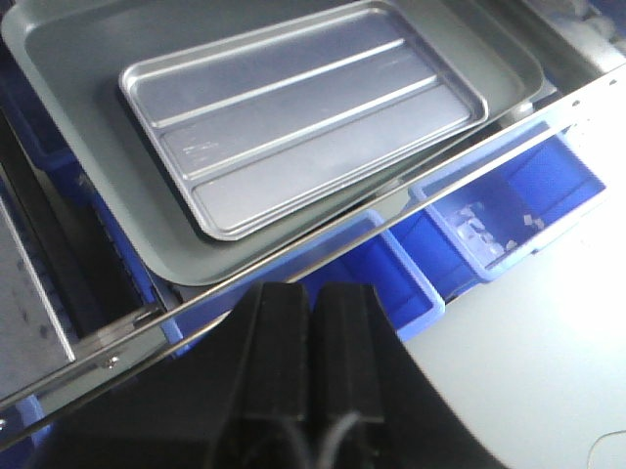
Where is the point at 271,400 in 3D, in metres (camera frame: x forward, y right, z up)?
(0.077, -0.005, -0.030)

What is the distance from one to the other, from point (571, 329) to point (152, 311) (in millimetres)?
1084

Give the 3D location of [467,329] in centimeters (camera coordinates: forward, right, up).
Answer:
(101.8, 34.7, -24.4)

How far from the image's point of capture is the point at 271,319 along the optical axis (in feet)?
0.324

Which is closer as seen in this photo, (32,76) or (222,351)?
(222,351)

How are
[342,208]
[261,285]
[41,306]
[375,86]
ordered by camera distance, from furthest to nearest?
[375,86] > [342,208] > [41,306] > [261,285]

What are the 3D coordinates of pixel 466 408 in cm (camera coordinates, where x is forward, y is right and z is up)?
(101.7, 34.4, -40.9)

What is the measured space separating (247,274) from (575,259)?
1.124m

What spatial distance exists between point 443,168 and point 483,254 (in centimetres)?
66.8

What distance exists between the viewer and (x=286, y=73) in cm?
40.3

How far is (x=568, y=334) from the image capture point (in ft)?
3.518

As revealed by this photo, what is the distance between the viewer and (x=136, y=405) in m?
0.068

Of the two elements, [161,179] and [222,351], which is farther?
[161,179]

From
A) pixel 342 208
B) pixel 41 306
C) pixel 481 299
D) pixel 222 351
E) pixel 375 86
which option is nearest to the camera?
pixel 222 351

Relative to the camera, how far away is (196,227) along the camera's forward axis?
30.8cm

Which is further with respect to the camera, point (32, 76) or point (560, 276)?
point (560, 276)

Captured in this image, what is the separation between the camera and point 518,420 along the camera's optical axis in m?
0.981

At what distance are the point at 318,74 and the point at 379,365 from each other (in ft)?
1.174

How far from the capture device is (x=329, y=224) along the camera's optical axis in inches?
12.42

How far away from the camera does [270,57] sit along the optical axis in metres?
0.411

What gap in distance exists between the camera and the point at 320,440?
7.3cm

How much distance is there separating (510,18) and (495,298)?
2.436 feet

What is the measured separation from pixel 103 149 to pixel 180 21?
153 millimetres
